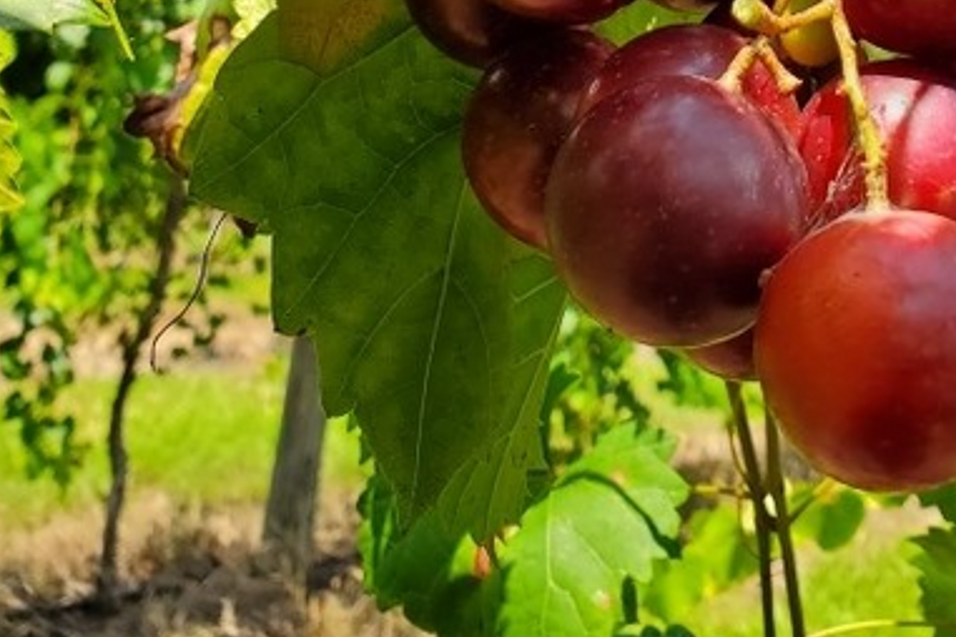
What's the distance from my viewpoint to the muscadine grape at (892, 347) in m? 0.241 metres
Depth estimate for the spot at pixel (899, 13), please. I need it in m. 0.275 metres
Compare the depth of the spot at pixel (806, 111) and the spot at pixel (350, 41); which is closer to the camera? The spot at pixel (806, 111)
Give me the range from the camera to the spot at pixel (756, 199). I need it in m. 0.257 metres
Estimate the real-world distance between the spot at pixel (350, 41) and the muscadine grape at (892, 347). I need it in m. 0.107 metres
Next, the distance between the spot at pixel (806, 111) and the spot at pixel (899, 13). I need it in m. 0.013 metres
